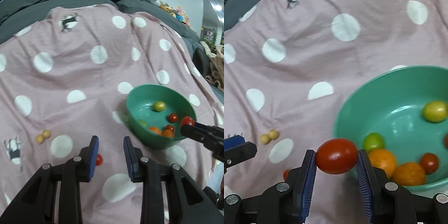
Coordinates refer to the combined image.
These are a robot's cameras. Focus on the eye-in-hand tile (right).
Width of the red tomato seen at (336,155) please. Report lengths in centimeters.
~3 cm
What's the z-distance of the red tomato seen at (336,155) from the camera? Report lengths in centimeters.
~11 cm
